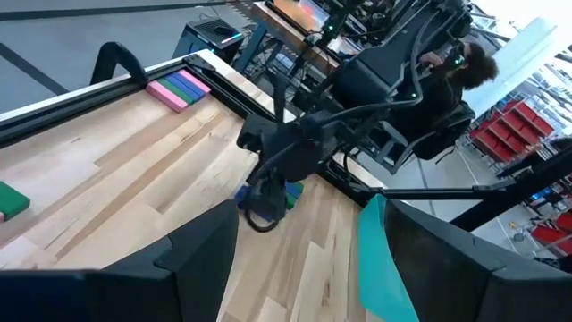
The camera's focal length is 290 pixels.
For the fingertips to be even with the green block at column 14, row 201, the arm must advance 6.3 in.
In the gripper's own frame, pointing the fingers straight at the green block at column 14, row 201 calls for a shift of 11.2 in to the left and 3.1 in down.
